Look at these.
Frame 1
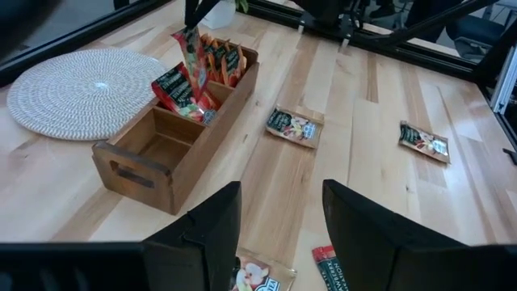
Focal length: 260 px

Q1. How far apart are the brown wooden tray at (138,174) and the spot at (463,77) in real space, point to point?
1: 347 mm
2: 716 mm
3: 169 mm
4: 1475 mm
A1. 2

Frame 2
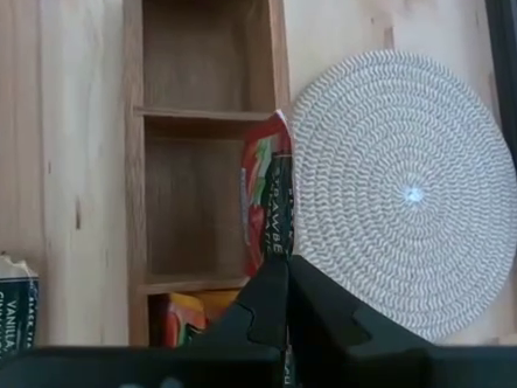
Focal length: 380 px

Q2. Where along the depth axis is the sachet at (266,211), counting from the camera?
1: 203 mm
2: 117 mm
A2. 2

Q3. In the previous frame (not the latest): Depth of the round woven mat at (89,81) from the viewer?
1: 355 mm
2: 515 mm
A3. 1

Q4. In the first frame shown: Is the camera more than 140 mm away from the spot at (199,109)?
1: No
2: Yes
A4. 2

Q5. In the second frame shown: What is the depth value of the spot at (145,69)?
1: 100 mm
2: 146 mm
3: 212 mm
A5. 3

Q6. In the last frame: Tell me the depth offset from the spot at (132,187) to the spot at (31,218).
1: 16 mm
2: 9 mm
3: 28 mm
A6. 3

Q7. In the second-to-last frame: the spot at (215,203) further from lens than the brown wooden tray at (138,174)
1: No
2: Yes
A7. 1

